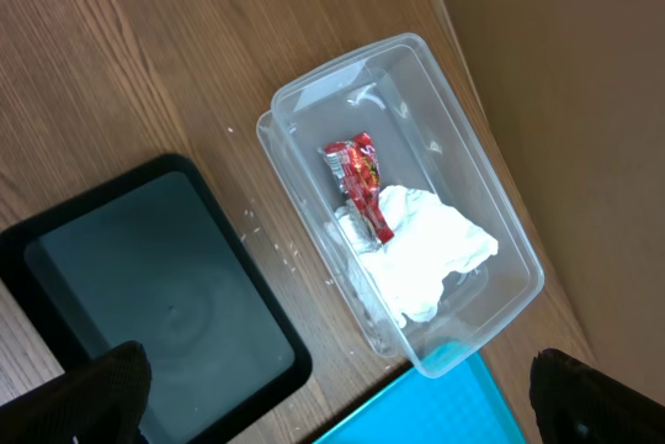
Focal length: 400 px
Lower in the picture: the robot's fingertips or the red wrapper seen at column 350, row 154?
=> the robot's fingertips
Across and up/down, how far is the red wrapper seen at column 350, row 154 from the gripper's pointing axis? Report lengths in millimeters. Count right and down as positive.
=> (8, 64)
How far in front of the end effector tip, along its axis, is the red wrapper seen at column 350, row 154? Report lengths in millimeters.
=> 387
